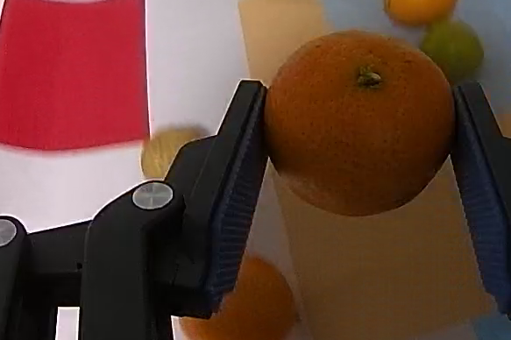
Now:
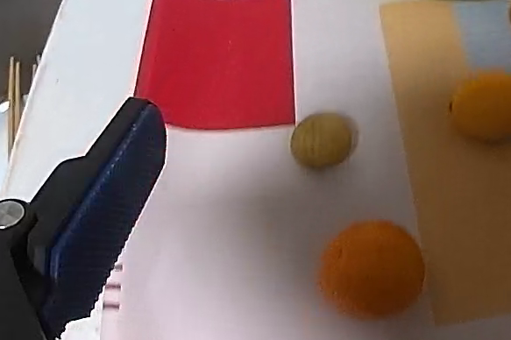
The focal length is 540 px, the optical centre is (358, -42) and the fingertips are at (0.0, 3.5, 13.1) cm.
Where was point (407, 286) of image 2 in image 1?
[273, 321]
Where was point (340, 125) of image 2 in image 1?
[195, 139]
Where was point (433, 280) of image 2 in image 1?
[311, 312]
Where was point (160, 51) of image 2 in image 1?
[9, 66]
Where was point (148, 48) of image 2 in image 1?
out of view
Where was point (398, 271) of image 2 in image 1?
[259, 304]
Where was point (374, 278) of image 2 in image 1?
[233, 313]
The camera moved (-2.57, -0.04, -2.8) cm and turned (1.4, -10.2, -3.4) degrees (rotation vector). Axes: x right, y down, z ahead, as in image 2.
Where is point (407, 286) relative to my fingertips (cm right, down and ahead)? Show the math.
Match in image 1: (273, 321)
Lens distortion: too large to triangulate
Estimated depth ≈ 16.4 cm
Right of the camera ≈ 1.7 cm
Down from the camera ≈ 11.6 cm
Offset = (right, down, depth) - fingertips = (1.7, 11.6, 16.4) - (0.0, 3.5, 13.1) = (1.7, 8.1, 3.3) cm
Between the fingers? no
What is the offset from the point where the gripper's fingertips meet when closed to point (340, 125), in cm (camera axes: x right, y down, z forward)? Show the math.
Match in image 1: (195, 139)
Lens distortion: too large to triangulate
Estimated depth ≈ 22.6 cm
Right of the camera ≈ -0.8 cm
Down from the camera ≈ 7.3 cm
Offset = (right, down, depth) - fingertips = (-0.8, 7.3, 22.6) - (0.0, 3.5, 13.1) = (-0.8, 3.8, 9.5) cm
Between the fingers? no
